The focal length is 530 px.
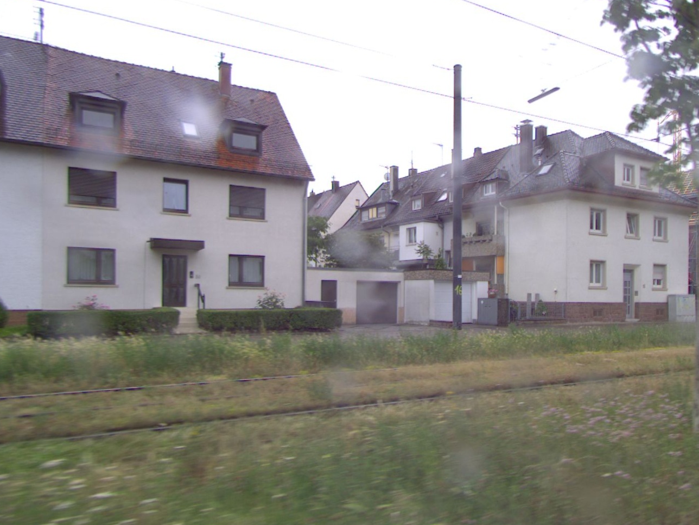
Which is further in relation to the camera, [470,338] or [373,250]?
[373,250]

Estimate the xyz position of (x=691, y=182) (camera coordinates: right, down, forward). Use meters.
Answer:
(2.87, -0.64, 4.31)

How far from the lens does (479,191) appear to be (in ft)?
115

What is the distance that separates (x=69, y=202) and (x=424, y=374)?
16138 mm

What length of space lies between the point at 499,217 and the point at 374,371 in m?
24.8

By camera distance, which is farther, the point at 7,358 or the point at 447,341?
the point at 447,341

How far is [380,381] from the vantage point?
8.65 metres

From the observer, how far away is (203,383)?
8.91 meters

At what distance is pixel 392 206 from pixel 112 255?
88.6ft

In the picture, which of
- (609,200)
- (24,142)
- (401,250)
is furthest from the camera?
(401,250)

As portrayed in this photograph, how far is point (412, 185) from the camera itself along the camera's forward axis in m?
45.2

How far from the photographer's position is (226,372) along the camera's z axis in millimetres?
9916

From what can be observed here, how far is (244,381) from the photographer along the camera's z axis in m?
9.22

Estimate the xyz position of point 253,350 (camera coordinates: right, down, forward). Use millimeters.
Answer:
(-1868, 1673, 10591)

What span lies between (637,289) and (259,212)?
21.9 meters

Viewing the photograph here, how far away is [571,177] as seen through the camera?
27390 millimetres

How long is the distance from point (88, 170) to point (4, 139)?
259cm

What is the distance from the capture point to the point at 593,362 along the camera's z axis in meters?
10.8

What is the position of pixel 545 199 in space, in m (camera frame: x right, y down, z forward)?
(10.63, -3.29, 28.37)

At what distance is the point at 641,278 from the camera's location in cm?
3004

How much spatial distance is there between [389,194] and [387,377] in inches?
1517

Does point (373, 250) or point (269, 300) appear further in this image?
point (373, 250)

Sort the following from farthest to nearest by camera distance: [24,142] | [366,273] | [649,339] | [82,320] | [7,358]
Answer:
[366,273]
[24,142]
[82,320]
[649,339]
[7,358]
